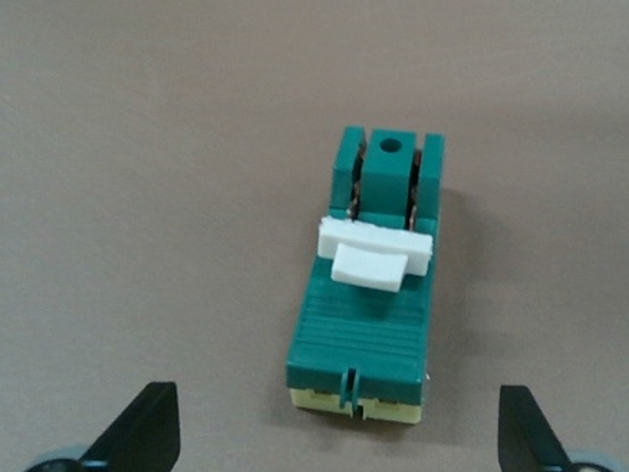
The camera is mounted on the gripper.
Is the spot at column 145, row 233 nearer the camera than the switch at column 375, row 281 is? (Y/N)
N

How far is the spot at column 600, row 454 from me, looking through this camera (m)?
0.175 m

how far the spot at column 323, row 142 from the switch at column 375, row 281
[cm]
13.8 cm

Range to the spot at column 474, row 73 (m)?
0.331 m

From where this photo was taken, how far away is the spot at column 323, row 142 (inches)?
11.6 in

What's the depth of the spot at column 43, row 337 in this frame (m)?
0.226 m

